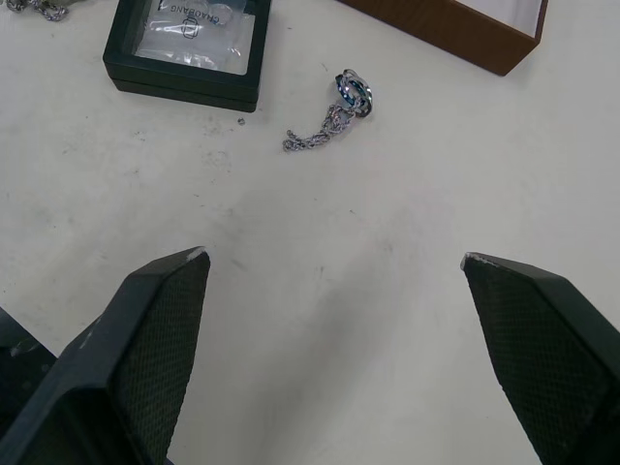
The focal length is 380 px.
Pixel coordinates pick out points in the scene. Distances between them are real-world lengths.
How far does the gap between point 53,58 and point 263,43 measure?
3.81 inches

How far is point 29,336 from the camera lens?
5.75 inches

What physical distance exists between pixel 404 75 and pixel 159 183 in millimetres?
142

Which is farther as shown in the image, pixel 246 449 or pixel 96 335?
pixel 246 449

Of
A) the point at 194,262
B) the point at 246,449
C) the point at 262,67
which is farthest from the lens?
the point at 262,67

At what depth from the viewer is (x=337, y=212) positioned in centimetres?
18.0

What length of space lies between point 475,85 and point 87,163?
0.682 feet

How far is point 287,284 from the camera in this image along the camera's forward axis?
0.166 meters

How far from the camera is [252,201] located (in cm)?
17.3

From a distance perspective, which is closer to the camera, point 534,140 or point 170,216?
point 170,216

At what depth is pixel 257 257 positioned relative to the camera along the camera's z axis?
166mm

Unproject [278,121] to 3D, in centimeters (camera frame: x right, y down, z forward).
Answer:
(-1.5, -5.4, 18.6)

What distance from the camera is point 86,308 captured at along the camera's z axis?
149mm

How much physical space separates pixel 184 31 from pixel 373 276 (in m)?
0.150

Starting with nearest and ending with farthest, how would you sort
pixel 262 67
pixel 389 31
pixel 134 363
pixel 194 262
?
pixel 134 363
pixel 194 262
pixel 262 67
pixel 389 31

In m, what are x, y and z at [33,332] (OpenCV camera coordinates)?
(-0.105, 0.039, 0.144)

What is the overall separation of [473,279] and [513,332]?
0.069 feet

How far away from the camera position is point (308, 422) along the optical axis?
0.153m

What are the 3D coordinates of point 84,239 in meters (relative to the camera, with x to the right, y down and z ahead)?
(-0.092, 0.003, 0.155)

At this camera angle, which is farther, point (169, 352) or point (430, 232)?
point (430, 232)

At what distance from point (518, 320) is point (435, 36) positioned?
19.4 cm

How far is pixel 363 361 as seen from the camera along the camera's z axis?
16.3cm

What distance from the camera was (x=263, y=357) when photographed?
0.155 metres
